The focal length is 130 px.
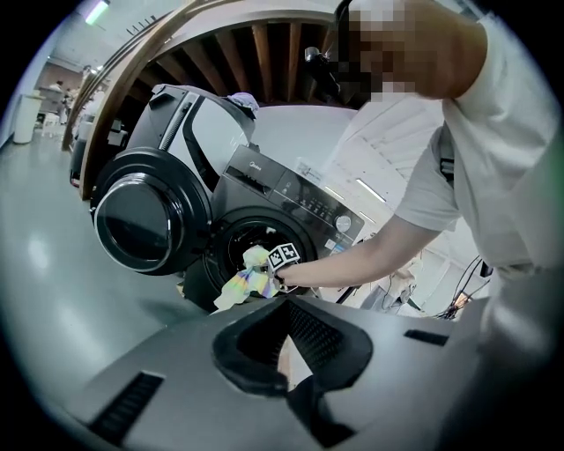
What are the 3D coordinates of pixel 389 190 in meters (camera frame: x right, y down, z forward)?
(2.861, -0.992, 2.984)

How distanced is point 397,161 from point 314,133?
185.6 centimetres

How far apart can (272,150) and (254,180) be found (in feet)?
5.045

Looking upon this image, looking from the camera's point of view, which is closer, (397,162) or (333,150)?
(333,150)

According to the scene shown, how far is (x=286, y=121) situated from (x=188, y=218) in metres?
1.916

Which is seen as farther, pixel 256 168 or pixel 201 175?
pixel 201 175

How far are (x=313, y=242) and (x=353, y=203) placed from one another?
17.346ft

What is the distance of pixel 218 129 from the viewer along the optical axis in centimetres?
54.4

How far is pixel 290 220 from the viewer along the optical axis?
0.492 meters

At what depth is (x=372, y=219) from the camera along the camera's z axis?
16.326 ft

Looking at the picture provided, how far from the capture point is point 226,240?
52.9 cm

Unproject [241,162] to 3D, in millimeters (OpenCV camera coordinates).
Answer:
(-153, -240, 452)

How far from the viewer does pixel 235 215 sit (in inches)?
19.49

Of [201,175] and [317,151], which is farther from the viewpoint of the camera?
[317,151]

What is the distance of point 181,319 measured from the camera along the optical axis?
0.499 m

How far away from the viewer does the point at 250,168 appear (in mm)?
454

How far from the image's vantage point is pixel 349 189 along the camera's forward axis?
4.723 metres
